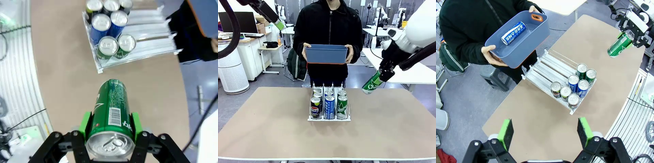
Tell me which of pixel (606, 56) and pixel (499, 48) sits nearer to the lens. Pixel (499, 48).
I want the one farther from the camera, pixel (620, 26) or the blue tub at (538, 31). The blue tub at (538, 31).
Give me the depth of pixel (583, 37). About 31.8 in.
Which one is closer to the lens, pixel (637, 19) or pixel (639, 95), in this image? Pixel (637, 19).
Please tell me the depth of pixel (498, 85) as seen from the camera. About 62.7 in.
